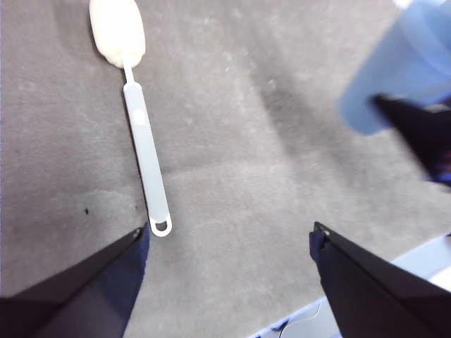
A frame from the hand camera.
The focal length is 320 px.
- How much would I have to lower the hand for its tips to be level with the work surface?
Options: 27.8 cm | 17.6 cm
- 17.6 cm
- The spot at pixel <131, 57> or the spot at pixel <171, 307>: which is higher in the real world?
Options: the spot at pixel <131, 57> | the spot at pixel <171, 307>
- the spot at pixel <131, 57>
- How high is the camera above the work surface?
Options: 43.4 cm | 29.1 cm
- 29.1 cm
